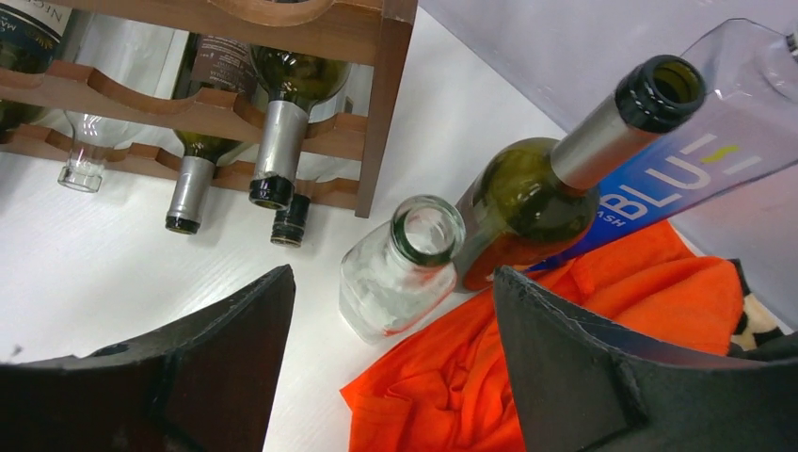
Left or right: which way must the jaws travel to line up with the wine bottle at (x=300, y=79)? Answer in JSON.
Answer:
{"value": "left"}
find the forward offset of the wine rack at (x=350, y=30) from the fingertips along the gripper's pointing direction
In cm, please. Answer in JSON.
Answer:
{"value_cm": 11.3}
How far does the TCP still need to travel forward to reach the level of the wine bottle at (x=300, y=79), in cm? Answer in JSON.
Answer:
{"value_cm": 17.1}
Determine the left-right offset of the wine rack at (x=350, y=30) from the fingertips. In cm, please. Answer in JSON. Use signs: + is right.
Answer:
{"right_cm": -2.1}
